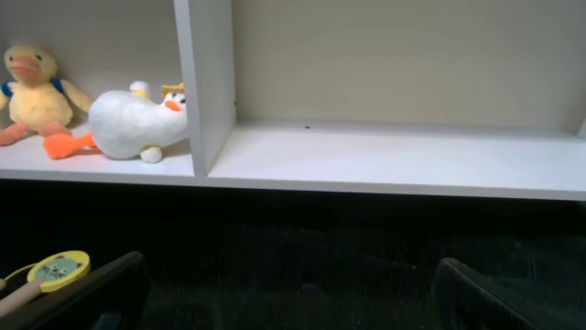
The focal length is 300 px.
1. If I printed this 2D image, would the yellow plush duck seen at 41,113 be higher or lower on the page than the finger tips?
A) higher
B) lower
A) higher
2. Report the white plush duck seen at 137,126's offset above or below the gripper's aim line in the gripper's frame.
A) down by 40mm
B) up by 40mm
A) down by 40mm
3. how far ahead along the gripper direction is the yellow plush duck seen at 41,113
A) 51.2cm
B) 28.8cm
B) 28.8cm
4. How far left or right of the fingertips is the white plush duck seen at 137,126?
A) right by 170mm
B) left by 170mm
B) left by 170mm
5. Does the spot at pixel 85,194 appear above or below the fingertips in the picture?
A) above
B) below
A) above
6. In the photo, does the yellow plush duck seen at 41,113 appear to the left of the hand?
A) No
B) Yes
B) Yes
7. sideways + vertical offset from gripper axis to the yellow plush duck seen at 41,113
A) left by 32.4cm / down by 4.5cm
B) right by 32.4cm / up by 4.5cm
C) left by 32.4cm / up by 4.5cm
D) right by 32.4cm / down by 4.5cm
A) left by 32.4cm / down by 4.5cm
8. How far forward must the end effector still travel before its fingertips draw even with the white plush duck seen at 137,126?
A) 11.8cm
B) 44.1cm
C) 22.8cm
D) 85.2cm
C) 22.8cm
